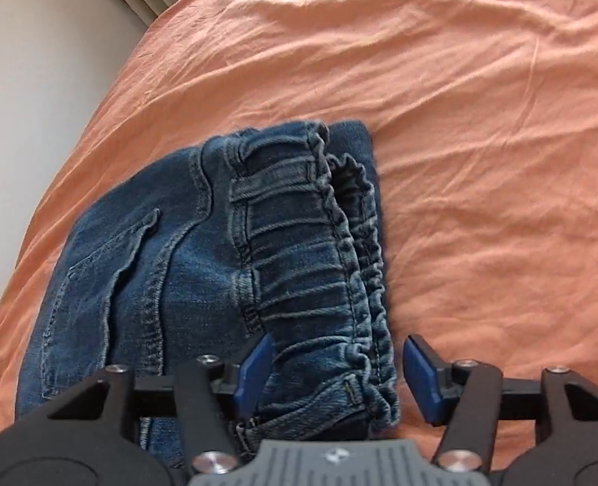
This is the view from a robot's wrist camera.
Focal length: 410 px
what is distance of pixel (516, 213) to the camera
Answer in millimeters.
Around 176 millimeters.
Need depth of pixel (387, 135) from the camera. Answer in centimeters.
The depth is 25.1 centimeters.
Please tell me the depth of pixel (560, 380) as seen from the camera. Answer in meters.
Its depth is about 0.076 meters.
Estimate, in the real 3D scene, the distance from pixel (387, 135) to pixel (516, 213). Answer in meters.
Approximately 0.104 meters.
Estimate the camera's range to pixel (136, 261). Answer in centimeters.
It's about 23.3 centimeters away.
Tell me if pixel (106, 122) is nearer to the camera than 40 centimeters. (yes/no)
No.
